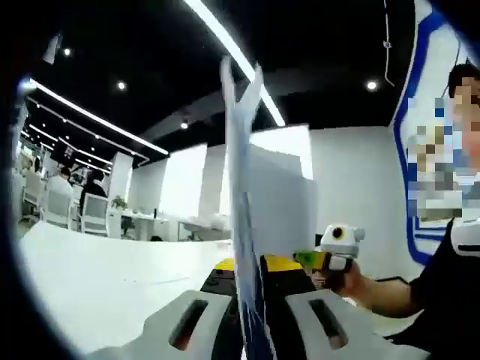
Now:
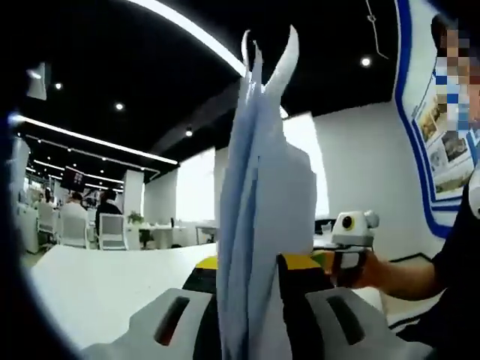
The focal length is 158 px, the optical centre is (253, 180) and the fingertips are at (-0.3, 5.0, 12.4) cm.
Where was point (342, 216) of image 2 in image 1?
[332, 228]
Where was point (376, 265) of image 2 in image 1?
[358, 278]
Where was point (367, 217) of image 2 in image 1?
[354, 231]
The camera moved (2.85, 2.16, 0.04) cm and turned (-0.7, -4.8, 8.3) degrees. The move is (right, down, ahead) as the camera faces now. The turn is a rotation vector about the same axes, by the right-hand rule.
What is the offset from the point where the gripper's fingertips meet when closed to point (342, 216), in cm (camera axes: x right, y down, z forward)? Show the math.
Same point in image 1: (332, 228)
Lens distortion: too large to triangulate
Depth ≈ 26.7 cm
Right of the camera ≈ 17.2 cm
Down from the camera ≈ 6.9 cm
From the fingertips = (right, down, depth) - fingertips = (17.2, 6.9, 26.7) - (-0.3, 5.0, 12.4) = (17.5, 1.9, 14.3) cm
Between the fingers? no
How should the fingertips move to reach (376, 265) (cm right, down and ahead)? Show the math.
Same point in image 1: (358, 278)
Lens distortion: too large to triangulate
Depth ≈ 19.8 cm
Right of the camera ≈ 23.2 cm
Down from the camera ≈ 16.2 cm
From the fingertips = (right, down, depth) - fingertips = (23.2, 16.2, 19.8) - (-0.3, 5.0, 12.4) = (23.5, 11.2, 7.4) cm
Between the fingers? no
